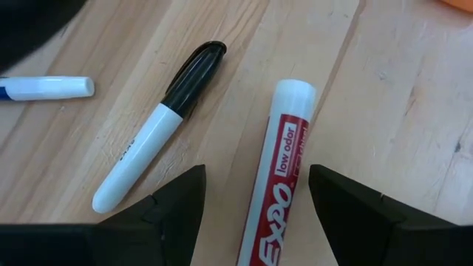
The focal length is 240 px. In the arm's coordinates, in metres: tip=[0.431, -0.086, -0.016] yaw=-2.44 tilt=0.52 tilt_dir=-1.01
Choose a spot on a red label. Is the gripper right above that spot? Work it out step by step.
Red label: pixel (284, 177)
Where the gripper would land: (260, 177)
Offset right in the picture ≈ 0.006 m
Offset up in the picture ≈ -0.001 m
Picture right, in the arm's axes = (cos(yaw), sin(yaw)) = (cos(-2.44), sin(-2.44)) = (-0.764, -0.645)
Picture up, in the arm's axes = (-sin(yaw), cos(yaw)) = (0.645, -0.764)
Move = offset right × picture right + offset up × picture up = 0.006 × (-0.764, -0.645) + (-0.001) × (0.645, -0.764) = (-0.005, -0.003) m
New position = tip + move = (0.431, -0.086) + (-0.005, -0.003) = (0.426, -0.089) m
Distance to move = √((-0.005)² + (-0.003)²) = 0.006 m
Lined up (within 0.02 m)? 0.006 < 0.02, so yes
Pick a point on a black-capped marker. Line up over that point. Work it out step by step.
Black-capped marker: pixel (145, 145)
Where the gripper would land: (260, 177)
Offset right in the picture ≈ -0.049 m
Offset up in the picture ≈ 0.012 m
Picture right, in the arm's axes = (cos(yaw), sin(yaw)) = (cos(-2.44), sin(-2.44)) = (-0.764, -0.645)
Picture up, in the arm's axes = (-sin(yaw), cos(yaw)) = (0.645, -0.764)
Move = offset right × picture right + offset up × picture up = -0.049 × (-0.764, -0.645) + 0.012 × (0.645, -0.764) = (0.045, 0.022) m
New position = tip + move = (0.431, -0.086) + (0.045, 0.022) = (0.476, -0.064) m
Distance to move = √(0.045² + 0.022²) = 0.050 m
Lined up before moving (within 0.02 m)? 0.050 ≥ 0.02, so no
